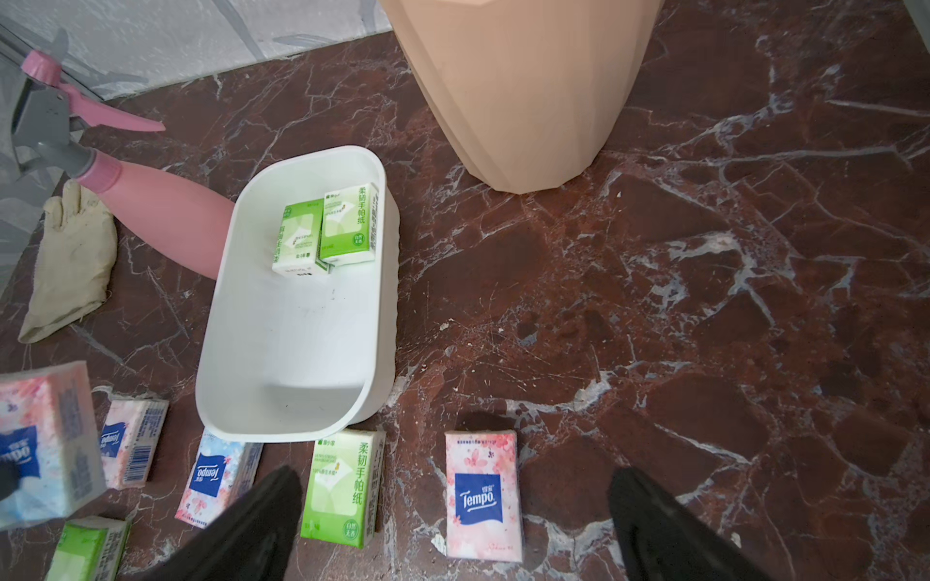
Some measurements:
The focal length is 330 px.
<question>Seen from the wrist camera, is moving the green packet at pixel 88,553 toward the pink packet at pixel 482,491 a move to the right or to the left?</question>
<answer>right</answer>
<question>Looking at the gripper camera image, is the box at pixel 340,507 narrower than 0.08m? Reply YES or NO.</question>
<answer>YES</answer>
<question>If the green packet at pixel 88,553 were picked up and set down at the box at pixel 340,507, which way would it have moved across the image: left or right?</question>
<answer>right</answer>
